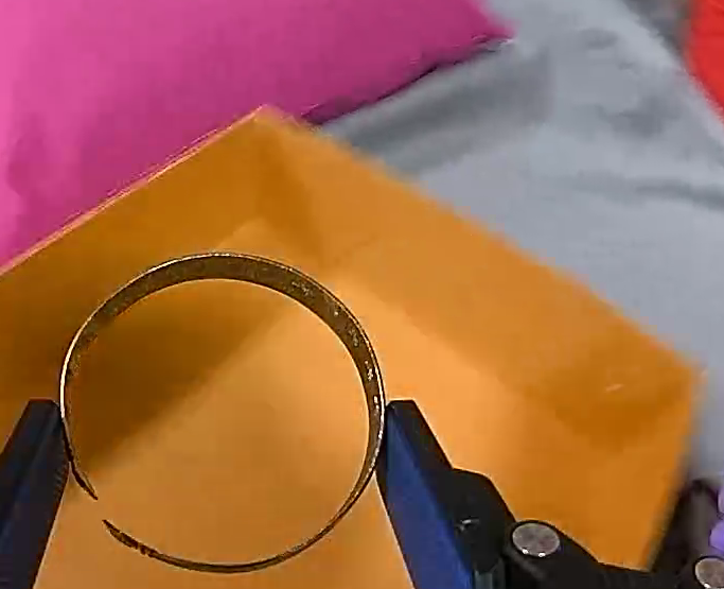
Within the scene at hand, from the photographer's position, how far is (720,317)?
13.85 inches

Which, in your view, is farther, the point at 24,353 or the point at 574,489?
the point at 574,489

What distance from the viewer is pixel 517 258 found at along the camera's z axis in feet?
0.73

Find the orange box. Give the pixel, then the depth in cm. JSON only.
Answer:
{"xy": [534, 305], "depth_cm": 22.8}

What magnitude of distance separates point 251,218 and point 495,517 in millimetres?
216

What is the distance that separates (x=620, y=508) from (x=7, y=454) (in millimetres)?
186

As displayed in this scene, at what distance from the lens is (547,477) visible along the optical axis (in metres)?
0.23

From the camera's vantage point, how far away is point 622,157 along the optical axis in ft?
1.50

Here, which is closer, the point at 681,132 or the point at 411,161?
the point at 411,161

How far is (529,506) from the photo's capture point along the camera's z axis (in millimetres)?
224

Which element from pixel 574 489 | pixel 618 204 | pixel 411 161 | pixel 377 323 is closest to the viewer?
pixel 574 489

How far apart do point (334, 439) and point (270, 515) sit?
37 millimetres

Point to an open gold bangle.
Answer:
(216, 419)

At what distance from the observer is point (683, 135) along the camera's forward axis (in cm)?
51.0

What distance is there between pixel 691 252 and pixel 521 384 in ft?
0.73

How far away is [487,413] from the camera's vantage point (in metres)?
0.25

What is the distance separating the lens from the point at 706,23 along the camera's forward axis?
0.70 meters

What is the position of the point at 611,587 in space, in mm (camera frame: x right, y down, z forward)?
(36, 40, 79)

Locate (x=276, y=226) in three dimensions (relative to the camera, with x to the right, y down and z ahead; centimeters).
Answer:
(-3.7, -3.0, 28.3)
